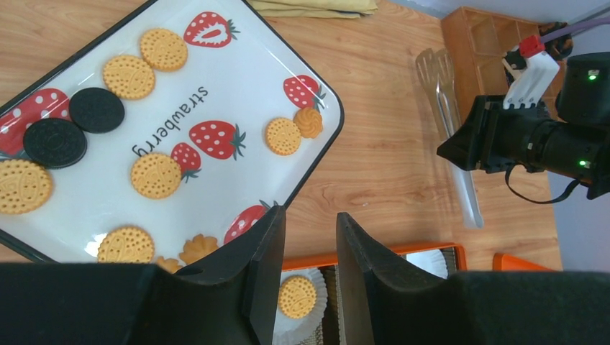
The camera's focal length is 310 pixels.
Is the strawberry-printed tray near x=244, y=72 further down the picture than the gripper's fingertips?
No.

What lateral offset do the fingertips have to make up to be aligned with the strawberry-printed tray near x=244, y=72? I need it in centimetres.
Best guess: 8.7cm left.

